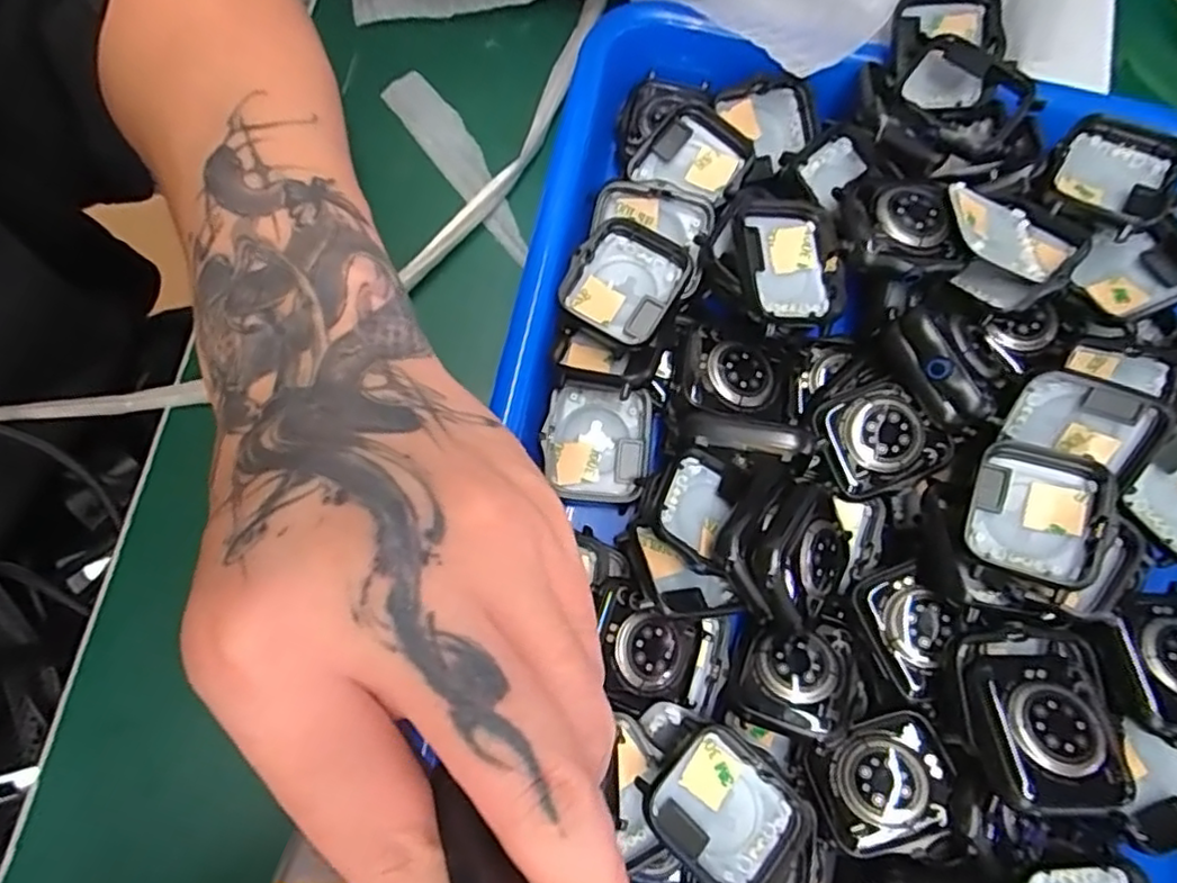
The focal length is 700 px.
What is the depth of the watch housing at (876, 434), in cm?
23.4
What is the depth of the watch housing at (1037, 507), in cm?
21.7
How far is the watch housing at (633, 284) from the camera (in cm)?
24.8
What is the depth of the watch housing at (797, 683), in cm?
22.6
